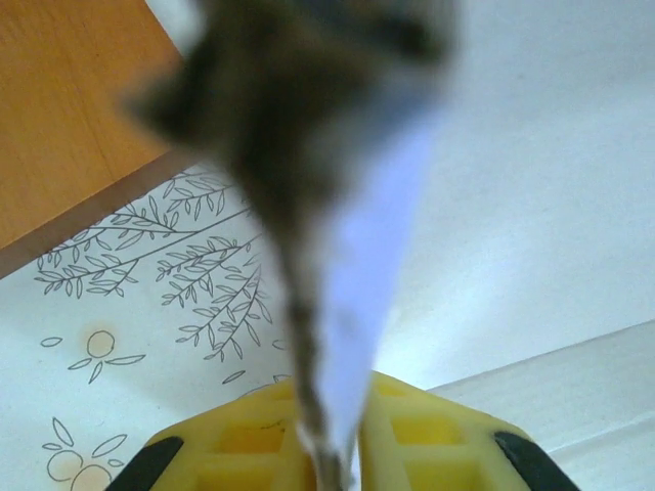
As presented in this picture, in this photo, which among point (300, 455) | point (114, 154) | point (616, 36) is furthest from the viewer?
point (616, 36)

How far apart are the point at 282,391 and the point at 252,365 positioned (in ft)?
0.164

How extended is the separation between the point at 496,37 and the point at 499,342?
113 mm

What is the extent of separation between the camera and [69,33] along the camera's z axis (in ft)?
0.377

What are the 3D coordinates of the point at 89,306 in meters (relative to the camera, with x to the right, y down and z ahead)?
(-0.076, 0.019, 0.125)

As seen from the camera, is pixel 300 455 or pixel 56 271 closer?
pixel 300 455

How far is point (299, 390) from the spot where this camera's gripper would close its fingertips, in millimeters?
15

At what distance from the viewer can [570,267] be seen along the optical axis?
14.4 centimetres

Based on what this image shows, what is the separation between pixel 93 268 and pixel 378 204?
0.096 metres

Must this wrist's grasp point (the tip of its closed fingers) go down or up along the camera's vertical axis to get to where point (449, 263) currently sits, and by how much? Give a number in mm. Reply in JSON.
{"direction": "up", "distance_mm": 28}

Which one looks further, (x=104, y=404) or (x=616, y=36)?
(x=616, y=36)

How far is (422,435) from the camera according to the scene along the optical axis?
0.238 feet

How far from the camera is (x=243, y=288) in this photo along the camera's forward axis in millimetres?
131

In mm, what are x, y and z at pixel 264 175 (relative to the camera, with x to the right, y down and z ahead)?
(-22, -24, 133)

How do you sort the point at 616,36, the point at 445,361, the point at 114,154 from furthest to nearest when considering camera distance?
the point at 616,36
the point at 445,361
the point at 114,154

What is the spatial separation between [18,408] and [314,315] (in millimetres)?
94

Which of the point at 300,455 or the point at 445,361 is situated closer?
the point at 300,455

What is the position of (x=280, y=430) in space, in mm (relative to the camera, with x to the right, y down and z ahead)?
(-9, 32, 69)

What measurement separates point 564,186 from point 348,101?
0.282 ft

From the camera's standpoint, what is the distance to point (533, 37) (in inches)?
5.97

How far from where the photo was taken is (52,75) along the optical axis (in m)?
0.113

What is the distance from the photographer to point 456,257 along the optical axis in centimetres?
14.0

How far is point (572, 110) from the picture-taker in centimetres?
15.0

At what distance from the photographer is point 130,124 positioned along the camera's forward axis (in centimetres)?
11.4

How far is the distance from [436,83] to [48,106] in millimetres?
125

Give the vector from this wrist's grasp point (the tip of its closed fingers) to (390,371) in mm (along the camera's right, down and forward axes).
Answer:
(18, 8, 39)

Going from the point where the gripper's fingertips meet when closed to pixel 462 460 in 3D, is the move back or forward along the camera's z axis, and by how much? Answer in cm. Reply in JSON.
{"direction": "back", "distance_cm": 3.5}
